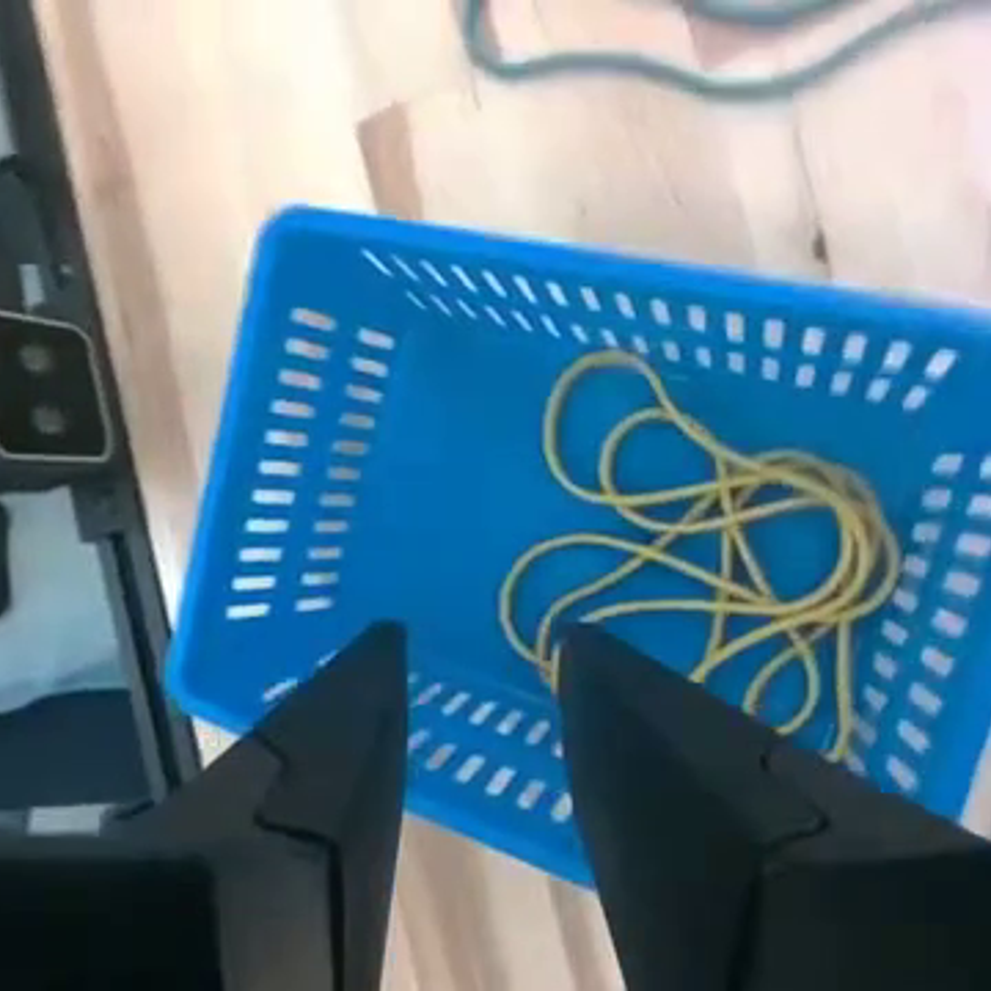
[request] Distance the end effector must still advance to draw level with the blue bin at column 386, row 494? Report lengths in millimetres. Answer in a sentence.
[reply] The axial distance from the jaws to the blue bin at column 386, row 494 is 127 millimetres.
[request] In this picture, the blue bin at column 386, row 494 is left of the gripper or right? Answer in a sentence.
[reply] In this image, the blue bin at column 386, row 494 sits on the gripper's left.
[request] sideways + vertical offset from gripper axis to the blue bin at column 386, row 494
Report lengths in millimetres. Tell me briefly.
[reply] Go 15 millimetres left and 26 millimetres down.
